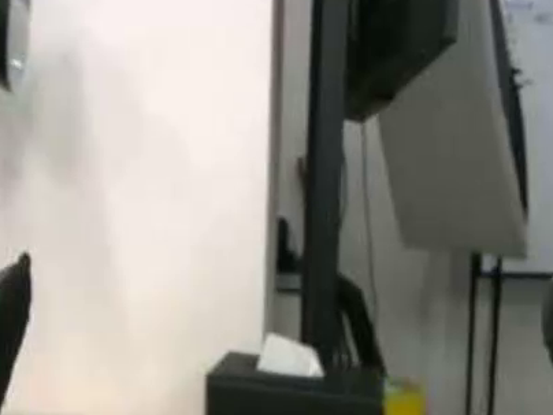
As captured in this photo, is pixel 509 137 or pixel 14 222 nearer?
pixel 14 222

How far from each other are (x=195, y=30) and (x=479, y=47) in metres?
1.109

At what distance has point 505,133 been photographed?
1882 millimetres

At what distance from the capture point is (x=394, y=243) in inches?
121.93

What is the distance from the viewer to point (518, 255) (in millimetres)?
1953

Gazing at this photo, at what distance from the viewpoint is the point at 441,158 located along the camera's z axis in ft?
6.741

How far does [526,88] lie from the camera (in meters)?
2.814

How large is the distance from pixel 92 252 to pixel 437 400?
8.089ft

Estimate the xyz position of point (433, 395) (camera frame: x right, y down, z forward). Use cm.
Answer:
(71.9, 65.0, 309.0)

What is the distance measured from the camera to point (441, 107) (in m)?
2.002

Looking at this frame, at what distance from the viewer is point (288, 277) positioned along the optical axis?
2268 mm

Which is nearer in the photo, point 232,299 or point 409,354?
point 232,299

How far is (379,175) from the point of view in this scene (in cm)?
309.4

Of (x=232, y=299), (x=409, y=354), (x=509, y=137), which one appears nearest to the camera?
(x=232, y=299)

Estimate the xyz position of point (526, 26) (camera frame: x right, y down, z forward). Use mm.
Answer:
(989, -533, 2802)

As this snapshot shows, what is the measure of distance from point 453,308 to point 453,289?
0.066 metres

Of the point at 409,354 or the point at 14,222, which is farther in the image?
the point at 409,354

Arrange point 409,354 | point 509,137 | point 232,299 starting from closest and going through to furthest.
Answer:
point 232,299, point 509,137, point 409,354

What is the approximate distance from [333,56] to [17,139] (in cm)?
46.9

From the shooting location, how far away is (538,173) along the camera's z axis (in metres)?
2.815

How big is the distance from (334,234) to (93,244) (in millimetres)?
363

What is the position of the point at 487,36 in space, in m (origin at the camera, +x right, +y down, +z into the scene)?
(0.541, -0.327, 1.807)

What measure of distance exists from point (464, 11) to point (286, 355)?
1.239 m
